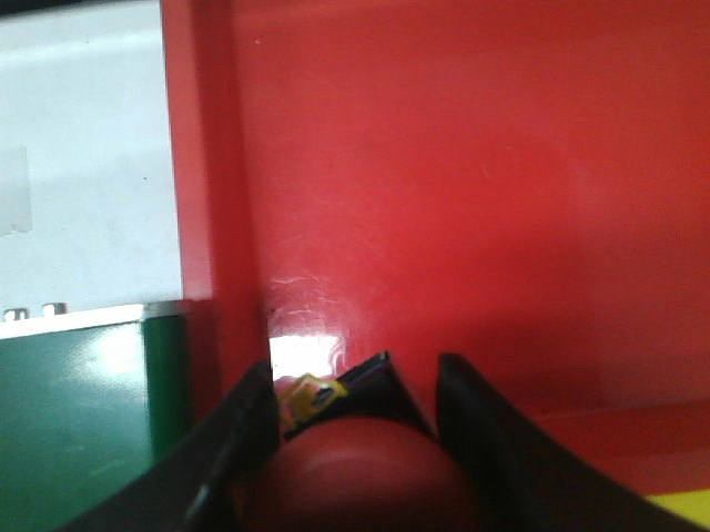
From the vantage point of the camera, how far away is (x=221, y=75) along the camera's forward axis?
0.792 ft

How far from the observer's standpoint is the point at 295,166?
0.815ft

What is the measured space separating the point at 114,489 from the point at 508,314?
159 millimetres

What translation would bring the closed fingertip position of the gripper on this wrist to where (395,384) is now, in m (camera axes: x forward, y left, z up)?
(0.003, -0.007, 0.003)

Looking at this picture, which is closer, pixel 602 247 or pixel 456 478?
pixel 456 478

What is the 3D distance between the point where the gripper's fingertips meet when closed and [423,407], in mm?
16

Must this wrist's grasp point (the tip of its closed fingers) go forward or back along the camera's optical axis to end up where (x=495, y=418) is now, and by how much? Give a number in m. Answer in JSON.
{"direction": "back", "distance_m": 0.030}

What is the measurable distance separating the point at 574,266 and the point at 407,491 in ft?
0.583

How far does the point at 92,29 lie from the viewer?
0.871 feet

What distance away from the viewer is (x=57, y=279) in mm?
248

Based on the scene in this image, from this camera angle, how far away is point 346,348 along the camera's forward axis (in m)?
0.235

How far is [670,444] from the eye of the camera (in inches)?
7.56

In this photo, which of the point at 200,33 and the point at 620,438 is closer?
the point at 620,438

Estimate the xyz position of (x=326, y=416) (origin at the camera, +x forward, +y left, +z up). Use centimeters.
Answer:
(11.4, 0.5, -3.4)

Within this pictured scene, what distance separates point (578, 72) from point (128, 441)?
0.762 ft

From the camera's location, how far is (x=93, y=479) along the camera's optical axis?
0.555ft

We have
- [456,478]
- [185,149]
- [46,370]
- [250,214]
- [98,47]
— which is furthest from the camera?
[98,47]

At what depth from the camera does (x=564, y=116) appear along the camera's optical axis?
9.59 inches

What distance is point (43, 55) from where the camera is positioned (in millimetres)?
265

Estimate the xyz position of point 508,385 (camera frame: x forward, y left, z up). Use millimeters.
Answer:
(226, -65, -54)

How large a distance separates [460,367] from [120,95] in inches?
8.76

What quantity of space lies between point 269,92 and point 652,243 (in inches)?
7.12

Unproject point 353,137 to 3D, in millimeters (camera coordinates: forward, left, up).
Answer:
(249, -1, 53)

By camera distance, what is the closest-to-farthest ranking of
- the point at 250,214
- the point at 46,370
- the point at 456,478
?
the point at 456,478, the point at 46,370, the point at 250,214

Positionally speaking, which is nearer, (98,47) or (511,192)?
(511,192)

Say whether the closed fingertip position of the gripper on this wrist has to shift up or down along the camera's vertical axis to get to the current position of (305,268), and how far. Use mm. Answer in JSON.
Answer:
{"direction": "up", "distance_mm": 25}

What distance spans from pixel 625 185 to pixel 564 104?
0.145ft
